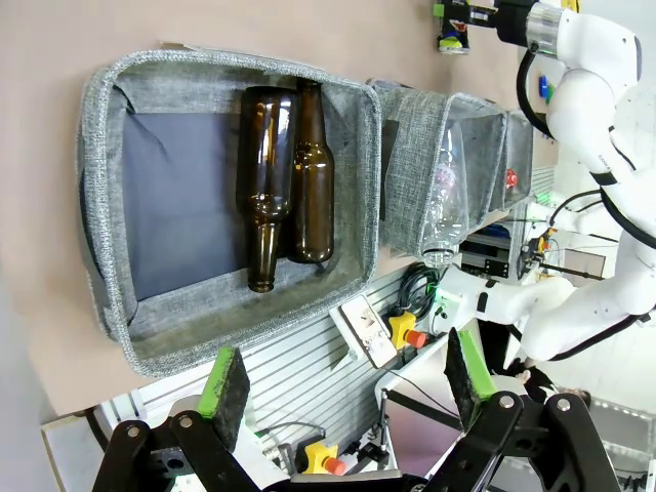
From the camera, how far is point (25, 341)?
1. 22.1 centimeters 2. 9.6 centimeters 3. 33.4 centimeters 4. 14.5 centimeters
1.
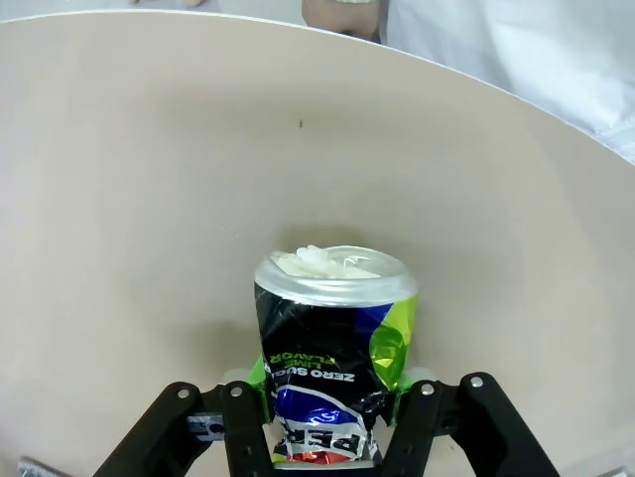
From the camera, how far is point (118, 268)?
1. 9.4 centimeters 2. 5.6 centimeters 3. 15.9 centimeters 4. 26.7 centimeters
3.
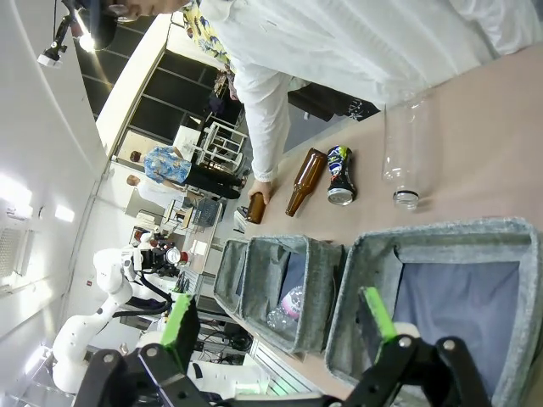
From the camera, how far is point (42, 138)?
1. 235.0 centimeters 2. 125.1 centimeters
1.
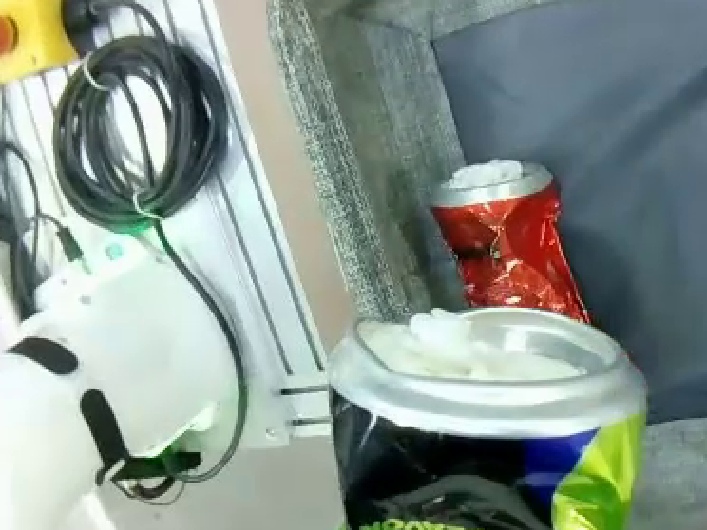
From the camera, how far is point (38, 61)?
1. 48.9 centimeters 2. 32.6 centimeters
1.
